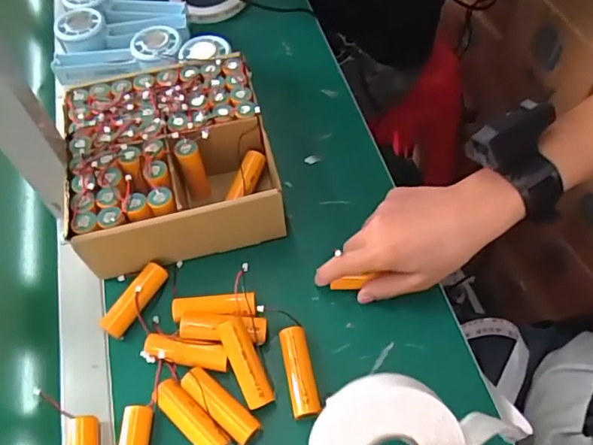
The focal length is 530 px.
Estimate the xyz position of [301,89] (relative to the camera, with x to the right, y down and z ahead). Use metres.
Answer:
(0.006, -0.156, 0.626)

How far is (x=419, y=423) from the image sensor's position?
0.333 meters

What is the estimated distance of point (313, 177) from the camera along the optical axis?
21.95 inches

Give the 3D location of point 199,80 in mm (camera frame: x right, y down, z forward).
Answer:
(-97, -144, 539)

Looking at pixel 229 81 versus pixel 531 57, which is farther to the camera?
pixel 531 57

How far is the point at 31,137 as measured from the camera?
444mm

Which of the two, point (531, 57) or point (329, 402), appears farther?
point (531, 57)

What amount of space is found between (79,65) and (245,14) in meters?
0.224

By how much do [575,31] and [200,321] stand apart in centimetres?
64.9

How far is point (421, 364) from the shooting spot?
0.444 m

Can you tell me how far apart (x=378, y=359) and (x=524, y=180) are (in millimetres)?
186

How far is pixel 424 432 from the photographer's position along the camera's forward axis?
1.099ft

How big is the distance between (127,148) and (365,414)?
31.5cm

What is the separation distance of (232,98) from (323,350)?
0.255m

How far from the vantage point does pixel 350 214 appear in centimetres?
53.1

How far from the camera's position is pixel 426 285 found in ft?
1.447

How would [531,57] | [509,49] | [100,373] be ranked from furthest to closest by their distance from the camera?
[509,49] > [531,57] > [100,373]

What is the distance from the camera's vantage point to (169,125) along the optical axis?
0.504m

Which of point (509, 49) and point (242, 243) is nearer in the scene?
point (242, 243)

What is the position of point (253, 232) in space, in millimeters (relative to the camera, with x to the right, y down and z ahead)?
(-39, 9, 493)

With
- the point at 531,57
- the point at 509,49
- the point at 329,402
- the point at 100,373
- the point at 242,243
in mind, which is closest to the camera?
the point at 329,402

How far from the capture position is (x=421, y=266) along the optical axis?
16.80 inches

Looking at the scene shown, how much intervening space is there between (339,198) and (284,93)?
0.537 feet
